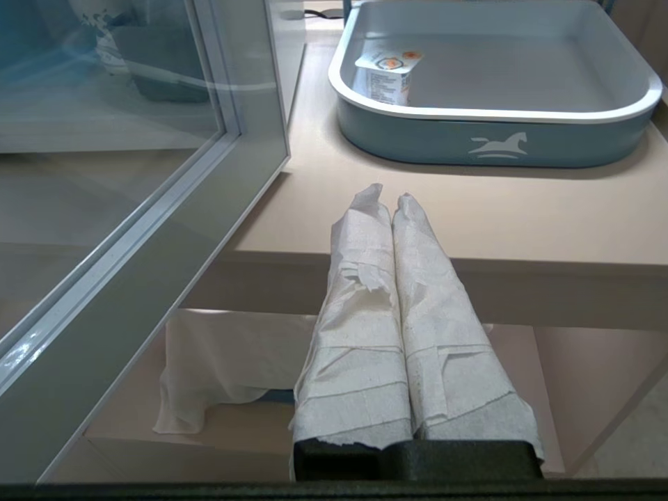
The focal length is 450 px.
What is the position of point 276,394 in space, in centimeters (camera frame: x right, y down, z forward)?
(-10.2, 25.8, 81.2)

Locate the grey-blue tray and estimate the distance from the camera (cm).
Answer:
[495, 133], 43.6 cm

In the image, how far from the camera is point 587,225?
0.40m

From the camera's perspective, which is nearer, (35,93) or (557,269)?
(557,269)

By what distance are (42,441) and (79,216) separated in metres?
0.26

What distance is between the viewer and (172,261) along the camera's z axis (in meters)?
0.32

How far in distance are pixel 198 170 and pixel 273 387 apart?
51.0cm

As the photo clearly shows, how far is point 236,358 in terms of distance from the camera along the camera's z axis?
0.73 meters

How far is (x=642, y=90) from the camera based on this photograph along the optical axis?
467 millimetres

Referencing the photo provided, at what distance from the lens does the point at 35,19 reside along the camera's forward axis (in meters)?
0.59

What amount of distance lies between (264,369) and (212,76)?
1.646 ft

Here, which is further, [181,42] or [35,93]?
[35,93]

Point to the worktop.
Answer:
(530, 215)

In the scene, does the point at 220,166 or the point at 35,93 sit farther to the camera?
the point at 35,93

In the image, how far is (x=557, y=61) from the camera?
624 mm

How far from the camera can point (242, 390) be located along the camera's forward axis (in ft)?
2.58

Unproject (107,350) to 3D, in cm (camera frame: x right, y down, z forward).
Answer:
(-13.6, 6.0, 27.6)

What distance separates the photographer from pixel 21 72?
55.1 centimetres

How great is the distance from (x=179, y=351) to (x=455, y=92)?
0.57 m
